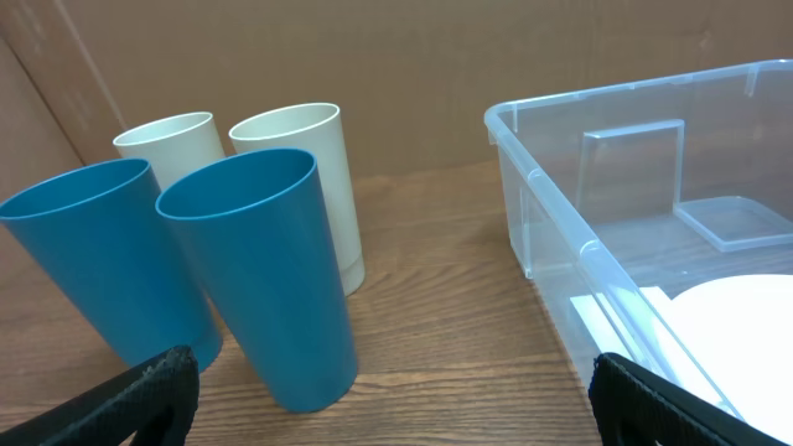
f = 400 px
**Question:** how far left or right do the fingers have to go to be in line with the container seen at column 648, row 161
**Answer:** Roughly 231 millimeters to the right for the container seen at column 648, row 161.

**Question:** Quick check: fingertips to the container seen at column 648, row 161, along the approach axis, how far?
**Answer:** 285 millimeters in the pointing direction.

